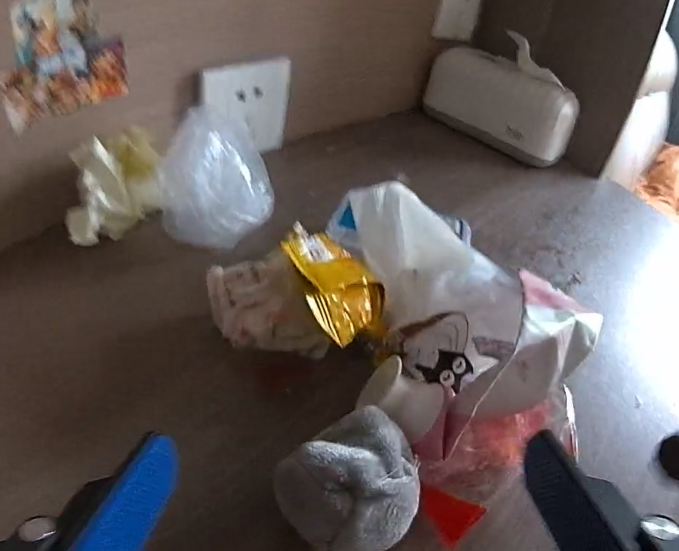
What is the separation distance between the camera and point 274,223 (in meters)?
0.301

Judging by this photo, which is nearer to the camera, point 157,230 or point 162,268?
point 162,268

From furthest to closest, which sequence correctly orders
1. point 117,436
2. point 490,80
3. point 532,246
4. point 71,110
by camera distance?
point 490,80
point 532,246
point 71,110
point 117,436

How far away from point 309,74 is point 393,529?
14.27 inches

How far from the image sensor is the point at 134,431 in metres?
0.172

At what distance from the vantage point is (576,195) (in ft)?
1.419

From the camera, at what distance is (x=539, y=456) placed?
3.86 inches

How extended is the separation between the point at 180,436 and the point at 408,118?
0.439 meters

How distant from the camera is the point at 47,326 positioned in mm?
206

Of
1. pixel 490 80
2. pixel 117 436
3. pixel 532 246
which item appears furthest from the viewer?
pixel 490 80

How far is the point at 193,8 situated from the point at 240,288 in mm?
206

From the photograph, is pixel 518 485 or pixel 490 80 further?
pixel 490 80

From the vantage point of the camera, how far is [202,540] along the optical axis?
0.467 ft

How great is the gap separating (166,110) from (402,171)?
207mm

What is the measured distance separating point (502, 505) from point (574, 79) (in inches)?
19.73

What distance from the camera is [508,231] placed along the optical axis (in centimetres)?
34.4

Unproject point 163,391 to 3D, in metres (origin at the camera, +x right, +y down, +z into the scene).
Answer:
(-0.081, 0.052, 0.190)

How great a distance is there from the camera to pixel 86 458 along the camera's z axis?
15.7 cm

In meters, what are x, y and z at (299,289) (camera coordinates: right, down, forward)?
(-0.016, 0.006, 0.181)

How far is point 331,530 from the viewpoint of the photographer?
12.9cm

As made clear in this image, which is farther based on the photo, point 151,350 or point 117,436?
point 151,350

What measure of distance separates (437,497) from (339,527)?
0.048 metres

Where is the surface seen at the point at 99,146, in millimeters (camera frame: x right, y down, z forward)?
(-136, -77, 223)
